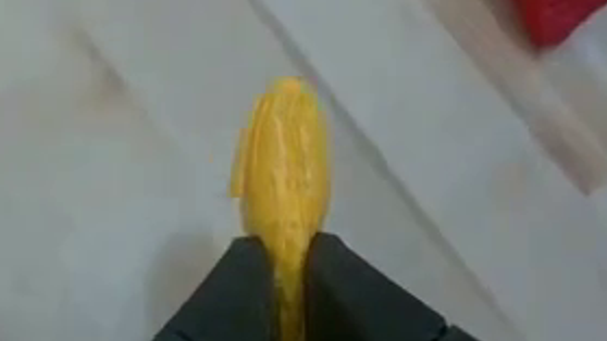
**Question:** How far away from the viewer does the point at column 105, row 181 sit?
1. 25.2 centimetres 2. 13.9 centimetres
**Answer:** 2.

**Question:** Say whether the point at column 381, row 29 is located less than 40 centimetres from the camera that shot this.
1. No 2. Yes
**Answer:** 2.

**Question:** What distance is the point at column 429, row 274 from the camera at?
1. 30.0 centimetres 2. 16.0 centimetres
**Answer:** 2.

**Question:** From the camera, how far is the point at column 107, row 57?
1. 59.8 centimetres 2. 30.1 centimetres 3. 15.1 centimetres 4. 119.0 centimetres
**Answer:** 3.

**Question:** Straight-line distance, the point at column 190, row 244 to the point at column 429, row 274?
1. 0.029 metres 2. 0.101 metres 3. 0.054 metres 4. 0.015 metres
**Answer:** 3.

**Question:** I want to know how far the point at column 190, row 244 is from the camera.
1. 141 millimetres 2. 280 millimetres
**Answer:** 1.

